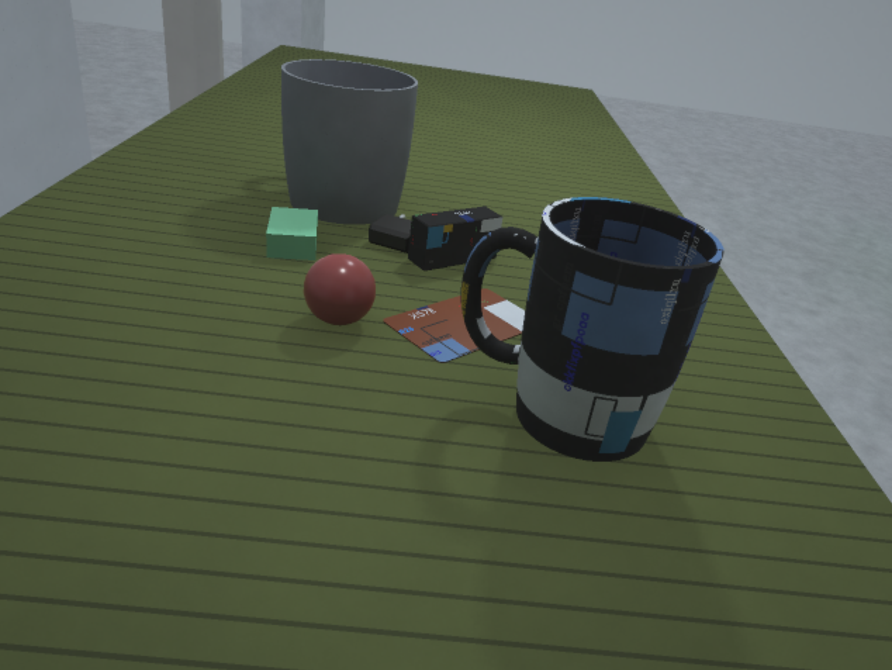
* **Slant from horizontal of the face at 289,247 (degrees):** 90
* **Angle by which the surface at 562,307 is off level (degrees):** 89
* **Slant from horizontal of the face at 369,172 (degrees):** 86
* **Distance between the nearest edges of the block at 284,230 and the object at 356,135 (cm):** 2
